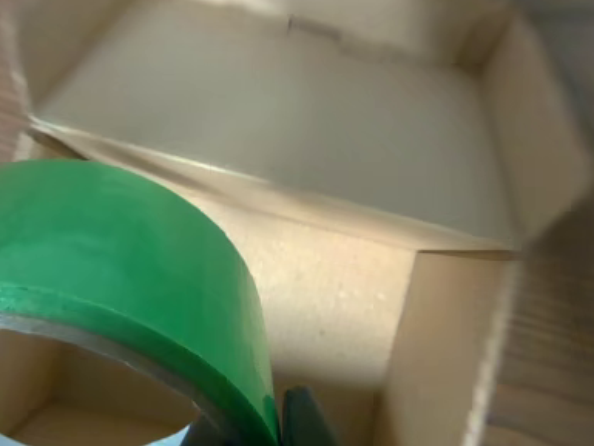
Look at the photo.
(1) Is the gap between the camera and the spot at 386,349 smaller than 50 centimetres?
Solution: Yes
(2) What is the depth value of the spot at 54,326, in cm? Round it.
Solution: 6 centimetres from the camera.
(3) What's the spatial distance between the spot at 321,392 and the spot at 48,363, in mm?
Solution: My estimate is 149 millimetres.
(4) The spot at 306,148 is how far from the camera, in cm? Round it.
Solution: 21 centimetres from the camera.
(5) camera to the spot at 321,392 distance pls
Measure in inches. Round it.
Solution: Roughly 11 inches from the viewpoint.
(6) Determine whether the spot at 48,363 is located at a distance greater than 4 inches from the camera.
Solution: Yes
